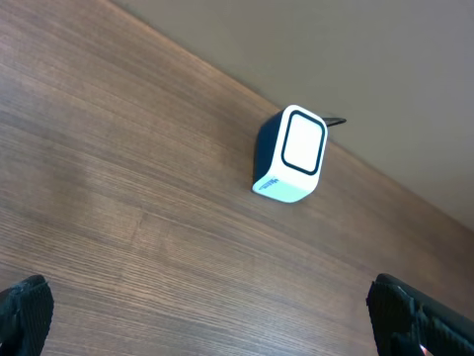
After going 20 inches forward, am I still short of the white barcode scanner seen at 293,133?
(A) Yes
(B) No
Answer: (B)
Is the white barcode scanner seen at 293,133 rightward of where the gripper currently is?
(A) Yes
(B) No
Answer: (A)
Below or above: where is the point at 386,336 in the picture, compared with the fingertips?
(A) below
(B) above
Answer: (A)
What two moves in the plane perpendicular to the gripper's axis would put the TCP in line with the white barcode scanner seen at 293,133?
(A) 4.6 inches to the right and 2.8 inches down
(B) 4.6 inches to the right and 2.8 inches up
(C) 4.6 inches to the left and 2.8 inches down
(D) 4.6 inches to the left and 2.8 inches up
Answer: (A)
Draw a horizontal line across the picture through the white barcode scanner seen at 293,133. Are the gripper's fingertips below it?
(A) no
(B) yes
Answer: (B)
